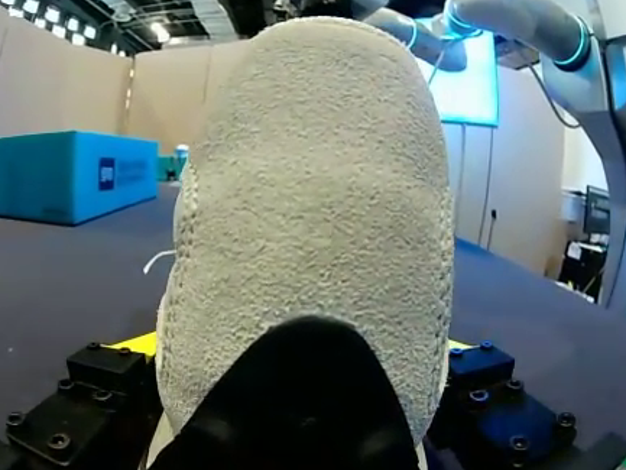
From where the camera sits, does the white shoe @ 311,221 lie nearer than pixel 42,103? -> Yep
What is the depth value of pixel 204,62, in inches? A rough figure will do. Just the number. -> 85
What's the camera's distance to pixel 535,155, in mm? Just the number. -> 2084
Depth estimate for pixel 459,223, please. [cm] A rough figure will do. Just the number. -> 229
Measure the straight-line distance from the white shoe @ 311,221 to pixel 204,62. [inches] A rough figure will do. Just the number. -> 107
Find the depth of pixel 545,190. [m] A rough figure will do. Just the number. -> 2.13
